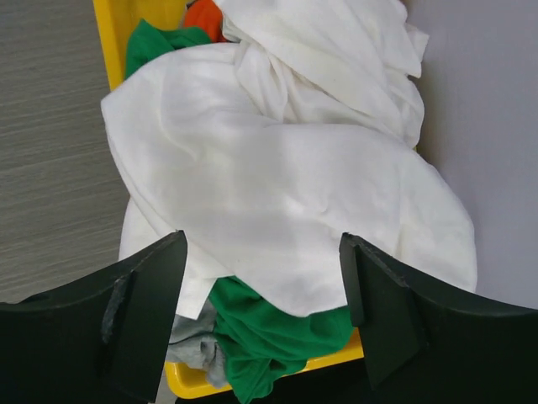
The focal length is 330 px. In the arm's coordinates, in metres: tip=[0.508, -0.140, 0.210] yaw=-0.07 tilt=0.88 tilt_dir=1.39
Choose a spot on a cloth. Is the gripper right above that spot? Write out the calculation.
Cloth: at (267, 344)
Where the gripper would land: (251, 228)
Gap right in the picture ~ 0.015 m
Gap up in the picture ~ -0.091 m
Picture right, in the arm's axes = (cos(yaw), sin(yaw)) = (cos(-0.07), sin(-0.07)) = (0.998, -0.070)
Picture up, in the arm's axes = (-sin(yaw), cos(yaw)) = (0.070, 0.998)
Move = gap right * picture right + gap up * picture up = 0.015 * (0.998, -0.070) + (-0.091) * (0.070, 0.998) = (0.009, -0.092) m
Goal = tip + move = (0.508, -0.140) + (0.009, -0.092) = (0.517, -0.232) m
Distance to move = sqrt(0.009**2 + (-0.092)**2) = 0.092 m
Lined up (within 0.02 m)? 0.092 >= 0.02, so no
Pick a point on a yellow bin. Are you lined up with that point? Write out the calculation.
Yellow bin: at (118, 16)
Where the gripper would land: (251, 228)
Gap right in the picture ~ -0.104 m
Gap up in the picture ~ 0.165 m
Picture right, in the arm's axes = (cos(yaw), sin(yaw)) = (cos(-0.07), sin(-0.07)) = (0.998, -0.070)
Picture up, in the arm's axes = (-sin(yaw), cos(yaw)) = (0.070, 0.998)
Move = gap right * picture right + gap up * picture up = -0.104 * (0.998, -0.070) + 0.165 * (0.070, 0.998) = (-0.092, 0.172) m
Goal = tip + move = (0.508, -0.140) + (-0.092, 0.172) = (0.416, 0.032) m
Distance to move = sqrt((-0.092)**2 + 0.172**2) = 0.195 m
Lined up (within 0.02 m)? 0.195 >= 0.02, so no
